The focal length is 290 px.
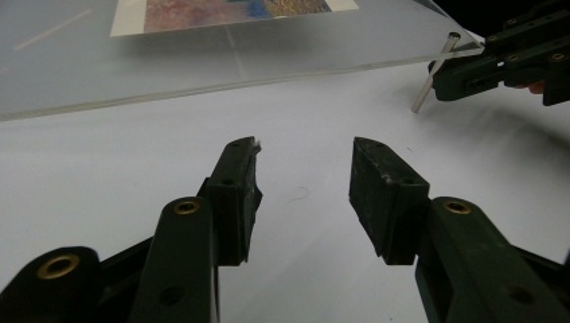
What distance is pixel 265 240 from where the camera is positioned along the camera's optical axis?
15.2 centimetres

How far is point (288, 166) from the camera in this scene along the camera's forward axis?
0.186 metres

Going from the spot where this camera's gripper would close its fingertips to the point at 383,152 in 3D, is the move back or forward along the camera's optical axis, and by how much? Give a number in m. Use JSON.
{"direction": "back", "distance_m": 0.023}

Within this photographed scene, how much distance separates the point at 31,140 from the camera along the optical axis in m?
0.163

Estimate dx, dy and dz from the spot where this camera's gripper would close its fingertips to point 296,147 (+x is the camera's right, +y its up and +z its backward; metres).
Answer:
(0.003, 0.005, -0.091)

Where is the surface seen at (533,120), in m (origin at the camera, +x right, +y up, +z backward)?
(0.243, 0.040, -0.283)

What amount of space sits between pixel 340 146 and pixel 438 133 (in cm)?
9.3

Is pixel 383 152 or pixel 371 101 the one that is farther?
pixel 371 101

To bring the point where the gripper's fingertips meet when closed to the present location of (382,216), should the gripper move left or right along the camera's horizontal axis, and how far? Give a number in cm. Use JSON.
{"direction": "right", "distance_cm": 2.0}

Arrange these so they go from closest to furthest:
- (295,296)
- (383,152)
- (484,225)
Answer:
1. (484,225)
2. (383,152)
3. (295,296)

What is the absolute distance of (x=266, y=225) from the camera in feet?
0.516

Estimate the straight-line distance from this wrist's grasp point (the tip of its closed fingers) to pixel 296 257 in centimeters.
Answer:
6.8

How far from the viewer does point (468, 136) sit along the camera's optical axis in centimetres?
24.5

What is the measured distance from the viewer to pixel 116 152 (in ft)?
0.552

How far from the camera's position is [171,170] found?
0.168 m

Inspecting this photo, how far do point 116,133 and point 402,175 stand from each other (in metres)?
0.170

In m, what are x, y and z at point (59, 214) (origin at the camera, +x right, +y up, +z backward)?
(-0.109, -0.026, -0.140)

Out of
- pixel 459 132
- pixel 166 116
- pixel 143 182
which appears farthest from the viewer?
pixel 459 132

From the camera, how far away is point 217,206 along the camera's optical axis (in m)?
0.076

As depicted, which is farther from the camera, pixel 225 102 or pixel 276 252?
pixel 225 102

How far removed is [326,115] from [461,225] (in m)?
0.173

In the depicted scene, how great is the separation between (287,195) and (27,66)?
0.199m

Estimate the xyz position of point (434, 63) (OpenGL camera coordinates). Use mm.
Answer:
(116, 76, -225)

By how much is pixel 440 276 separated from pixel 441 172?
0.166 metres

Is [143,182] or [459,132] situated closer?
[143,182]

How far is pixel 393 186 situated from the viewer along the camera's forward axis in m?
0.070

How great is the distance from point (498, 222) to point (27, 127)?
0.973 ft
